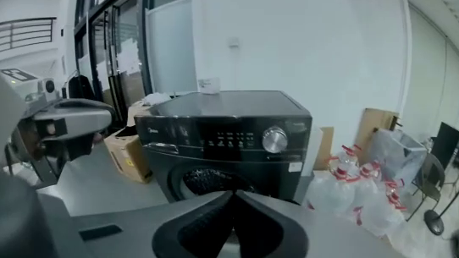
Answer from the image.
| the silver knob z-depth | 32 centimetres |
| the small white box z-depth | 69 centimetres |
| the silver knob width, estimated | 7 centimetres |
